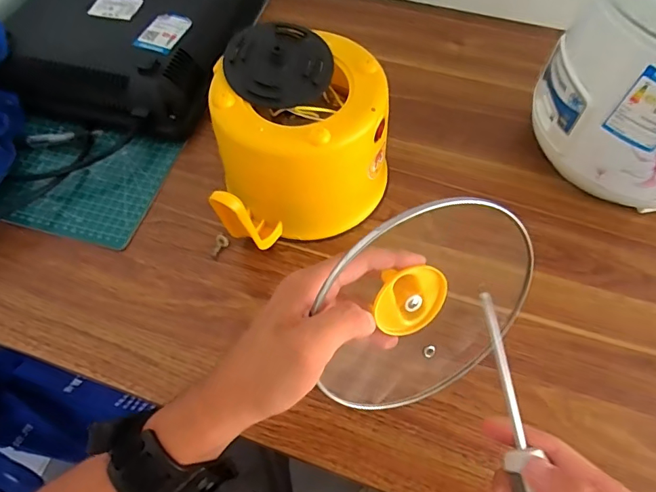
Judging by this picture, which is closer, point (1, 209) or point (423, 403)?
point (423, 403)

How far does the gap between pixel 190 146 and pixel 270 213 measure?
137 mm

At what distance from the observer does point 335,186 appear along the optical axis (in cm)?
40.6

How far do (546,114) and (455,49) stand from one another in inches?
7.36

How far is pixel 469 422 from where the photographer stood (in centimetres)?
37.0

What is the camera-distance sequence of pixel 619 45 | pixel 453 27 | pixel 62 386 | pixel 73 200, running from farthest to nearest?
pixel 62 386 > pixel 453 27 > pixel 73 200 > pixel 619 45

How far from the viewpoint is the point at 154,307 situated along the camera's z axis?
42.1cm

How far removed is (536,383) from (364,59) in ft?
1.021

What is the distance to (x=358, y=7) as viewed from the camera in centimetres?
67.5

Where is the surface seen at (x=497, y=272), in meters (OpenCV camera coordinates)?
(0.160, 0.025, 0.435)

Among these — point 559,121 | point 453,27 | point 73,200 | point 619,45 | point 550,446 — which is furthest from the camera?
point 453,27

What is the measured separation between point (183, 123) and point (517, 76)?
0.397 m

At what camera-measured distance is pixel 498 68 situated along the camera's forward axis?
561 millimetres

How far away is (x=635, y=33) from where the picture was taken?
343 millimetres

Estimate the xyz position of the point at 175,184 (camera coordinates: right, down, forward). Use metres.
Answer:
(-0.161, -0.065, 0.484)

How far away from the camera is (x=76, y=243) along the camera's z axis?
46.0cm

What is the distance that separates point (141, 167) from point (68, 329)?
186 mm

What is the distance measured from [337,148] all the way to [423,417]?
228 millimetres

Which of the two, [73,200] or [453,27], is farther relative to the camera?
[453,27]

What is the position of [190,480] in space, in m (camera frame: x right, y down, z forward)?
(-0.081, 0.139, 0.271)

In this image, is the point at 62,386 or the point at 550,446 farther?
the point at 62,386

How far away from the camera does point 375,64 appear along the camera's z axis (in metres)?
0.397

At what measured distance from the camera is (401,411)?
1.225ft
